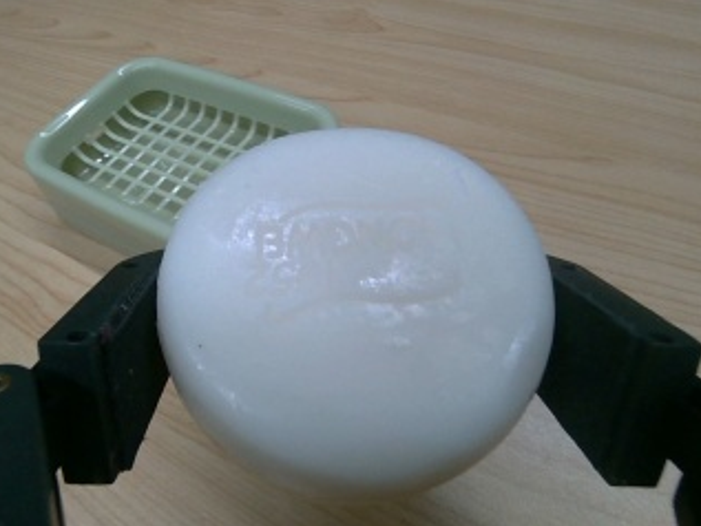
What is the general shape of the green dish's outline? A rectangle with rounded corners.
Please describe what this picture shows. A rounded white bar of soap is held between two black gripper fingers above a light wood-grain surface, with a pale green soap dish behind it.
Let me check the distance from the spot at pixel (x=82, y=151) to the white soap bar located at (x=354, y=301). 191 mm
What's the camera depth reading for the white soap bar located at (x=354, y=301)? 70 mm
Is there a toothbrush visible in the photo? No, there is not.
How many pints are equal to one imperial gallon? Eight imperial pints.
